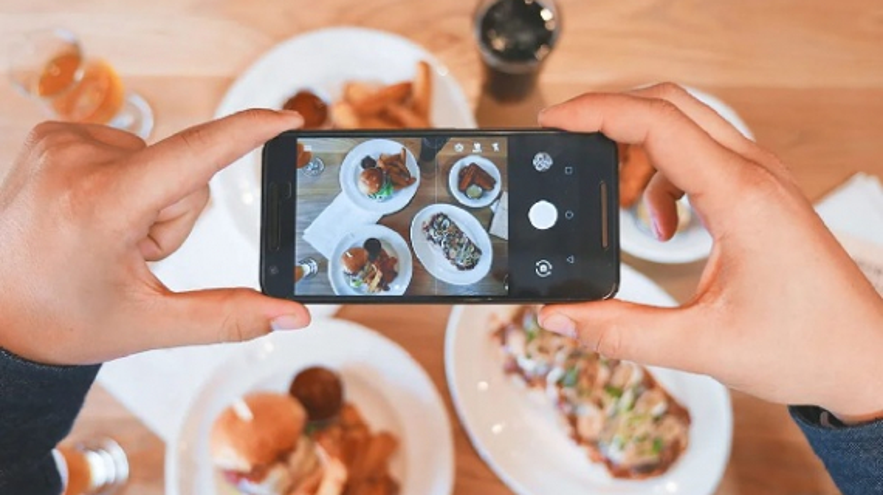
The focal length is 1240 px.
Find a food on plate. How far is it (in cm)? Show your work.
Location: (598, 398)
Endpoints: (501, 324), (677, 458)
Apparent size = sqrt((677 - 501)^2 + (458 - 324)^2) = 221 px
Physical size ≈ 19.4 cm
Distance = focal length * physical size / apparent size = 1240 * 19.4 / 221 = 108.9 cm
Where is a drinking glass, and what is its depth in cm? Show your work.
Location: (75, 82)
Endpoints: (11, 45), (152, 129)
Apparent size = sqrt((152 - 11)^2 + (129 - 45)^2) = 164 px
Physical size ≈ 14.3 cm
Distance = focal length * physical size / apparent size = 1240 * 14.3 / 164 = 108.1 cm
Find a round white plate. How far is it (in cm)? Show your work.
Location: (327, 81)
Endpoints: (213, 180), (417, 47)
Apparent size = sqrt((417 - 213)^2 + (180 - 47)^2) = 244 px
Physical size ≈ 21.5 cm
Distance = focal length * physical size / apparent size = 1240 * 21.5 / 244 = 109.3 cm
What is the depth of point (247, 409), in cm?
104.1
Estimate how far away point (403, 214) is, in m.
0.90
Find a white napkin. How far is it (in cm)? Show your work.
Location: (188, 365)
Endpoints: (141, 418), (234, 226)
Apparent size = sqrt((234 - 141)^2 + (418 - 226)^2) = 213 px
Physical size ≈ 18.5 cm
Distance = focal length * physical size / apparent size = 1240 * 18.5 / 213 = 107.7 cm
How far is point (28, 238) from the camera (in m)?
0.87
